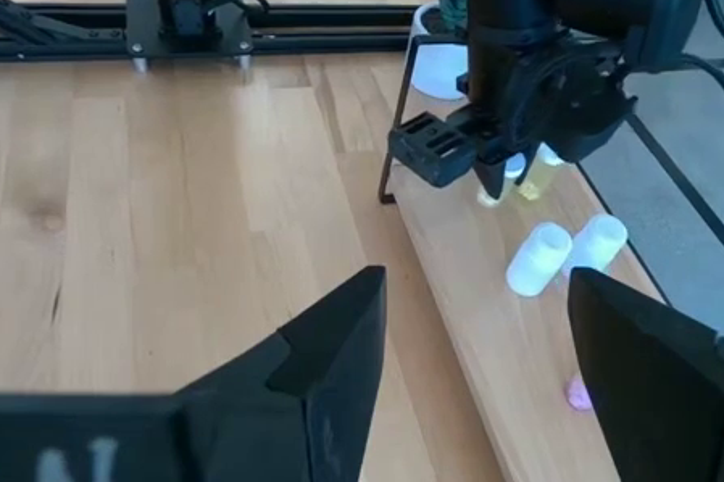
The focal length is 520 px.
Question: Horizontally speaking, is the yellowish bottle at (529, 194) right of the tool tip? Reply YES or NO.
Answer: YES

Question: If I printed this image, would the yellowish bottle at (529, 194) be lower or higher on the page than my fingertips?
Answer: The yellowish bottle at (529, 194) is higher in the image.

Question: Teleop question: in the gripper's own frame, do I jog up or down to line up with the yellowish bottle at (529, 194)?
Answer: You'd move down.

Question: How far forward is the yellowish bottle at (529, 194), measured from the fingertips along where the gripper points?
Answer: The yellowish bottle at (529, 194) is 36.4 cm ahead.

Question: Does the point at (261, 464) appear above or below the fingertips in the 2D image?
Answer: In the 2D image, the point at (261, 464) is below the fingertips.

